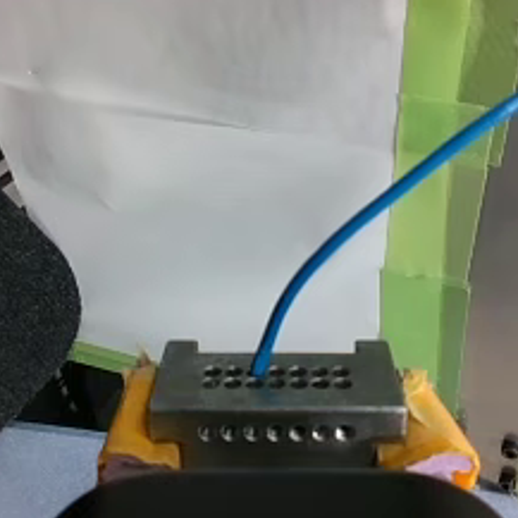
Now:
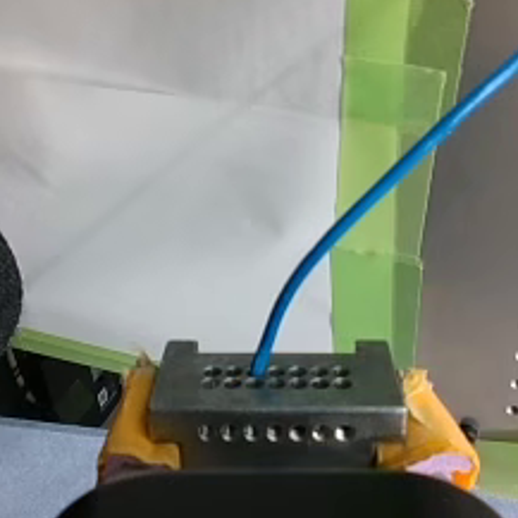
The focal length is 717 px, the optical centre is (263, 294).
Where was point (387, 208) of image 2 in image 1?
[437, 234]
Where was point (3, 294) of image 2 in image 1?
[63, 310]
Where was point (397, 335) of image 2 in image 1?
[444, 354]
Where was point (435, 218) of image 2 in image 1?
[483, 244]
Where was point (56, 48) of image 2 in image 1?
[123, 83]
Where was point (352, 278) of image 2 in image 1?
[400, 299]
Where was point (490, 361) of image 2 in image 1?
out of view
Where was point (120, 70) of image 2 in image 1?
[184, 104]
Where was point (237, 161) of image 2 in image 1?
[293, 188]
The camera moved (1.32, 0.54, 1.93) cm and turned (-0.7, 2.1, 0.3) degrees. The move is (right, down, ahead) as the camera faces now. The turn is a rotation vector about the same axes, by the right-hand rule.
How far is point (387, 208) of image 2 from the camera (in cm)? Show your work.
Same point in image 1: (437, 234)
Lens distortion: small
Corrected for the turn = (437, 234) rotated by (0.7, -2.1, -0.3) degrees = (409, 225)
Shift in x = 409 - 387 = 22 px
Pixels from centre = 409 - 263 = 146 px
Depth = (focal length · move right - pixels from centre · move ahead) / shift = (717 · 1.32 - 146 · 1.93) / 22 = (946.44 - 281.78) / 22 = 664.66 / 22 = 30.2 cm
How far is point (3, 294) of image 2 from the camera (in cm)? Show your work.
Same point in image 1: (63, 310)
Lens distortion: small
Corrected for the turn = (63, 310) rotated by (0.7, -2.1, -0.3) degrees = (34, 302)
Shift in x = 34 - 3 = 31 px
Pixels from centre = 34 - 263 = -229 px
Depth = (focal length · move right - pixels from centre · move ahead) / shift = (717 · 1.32 - (-229) · 1.93) / 31 = (946.44 - (-441.97)) / 31 = 1388.41 / 31 = 44.8 cm
